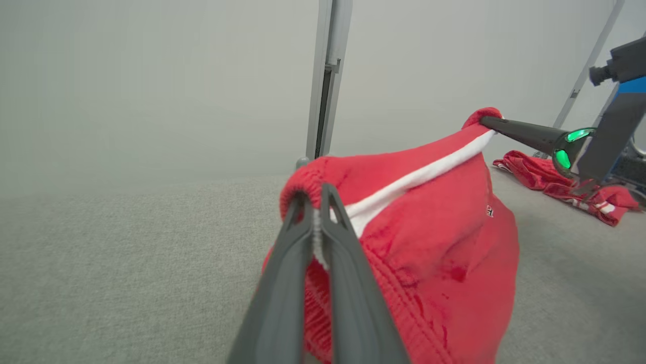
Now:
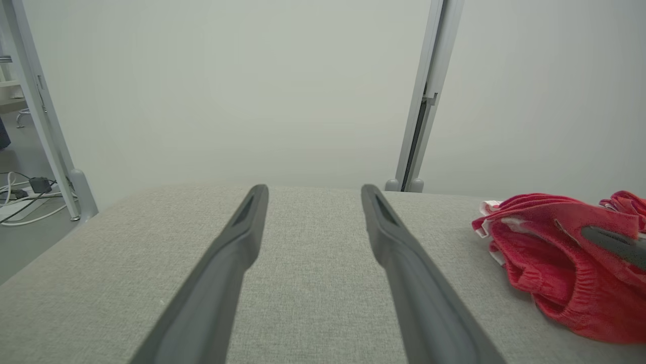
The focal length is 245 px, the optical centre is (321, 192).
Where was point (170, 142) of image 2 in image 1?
out of view
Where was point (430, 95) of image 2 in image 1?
[333, 61]
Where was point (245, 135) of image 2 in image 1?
[101, 118]
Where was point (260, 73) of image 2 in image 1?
[106, 29]
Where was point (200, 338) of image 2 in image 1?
on the gripper
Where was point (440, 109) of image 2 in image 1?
[344, 76]
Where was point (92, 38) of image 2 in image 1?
out of view
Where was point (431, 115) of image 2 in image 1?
[336, 83]
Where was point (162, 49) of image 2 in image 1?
out of view
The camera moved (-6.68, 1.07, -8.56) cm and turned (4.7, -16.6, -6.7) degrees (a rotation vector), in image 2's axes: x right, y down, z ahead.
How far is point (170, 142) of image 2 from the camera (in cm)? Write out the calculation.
In image 1: out of view, so can't triangulate
Depth ~ 76.0 cm
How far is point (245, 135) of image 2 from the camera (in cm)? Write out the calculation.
In image 1: (101, 118)
Lens distortion: too large to triangulate
Depth ~ 74.6 cm
